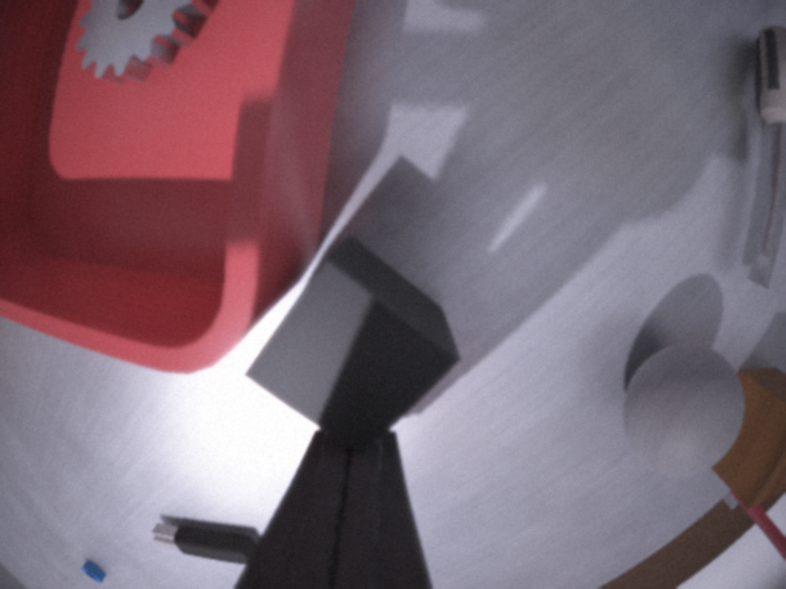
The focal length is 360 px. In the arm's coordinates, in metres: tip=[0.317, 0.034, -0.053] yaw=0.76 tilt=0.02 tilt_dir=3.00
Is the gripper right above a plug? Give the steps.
Plug: at (204, 543)
Going straight down, the gripper lands at: (362, 417)
Error right in the image ≈ -0.072 m
Error up in the image ≈ -0.070 m
Image right, in the arm's axes = (cos(yaw), sin(yaw)) = (cos(0.76), sin(0.76)) = (0.725, 0.689)
Image up, in the arm's axes = (-sin(yaw), cos(yaw)) = (-0.689, 0.725)
Move = error right · image right + error up · image up = -0.072 · (0.725, 0.689) + (-0.070) · (-0.689, 0.725) = (-0.004, -0.100) m
New position = tip + move = (0.317, 0.034) + (-0.004, -0.100) = (0.313, -0.066) m
Length of the move = √((-0.004)² + (-0.100)²) = 0.100 m
Lined up (within 0.02 m)? 0.100 ≥ 0.02, so no
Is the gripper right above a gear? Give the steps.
Gear: at (135, 36)
Going straight down, the gripper lands at: (362, 417)
Error right in the image ≈ -0.054 m
Error up in the image ≈ 0.110 m
Image right, in the arm's axes = (cos(yaw), sin(yaw)) = (cos(0.76), sin(0.76)) = (0.725, 0.689)
Image up, in the arm's axes = (-sin(yaw), cos(yaw)) = (-0.689, 0.725)
Move = error right · image right + error up · image up = -0.054 · (0.725, 0.689) + 0.110 · (-0.689, 0.725) = (-0.115, 0.043) m
New position = tip + move = (0.317, 0.034) + (-0.115, 0.043) = (0.202, 0.077) m
Length of the move = √((-0.115)² + 0.043²) = 0.123 m
Lined up (within 0.02 m)? 0.123 ≥ 0.02, so no
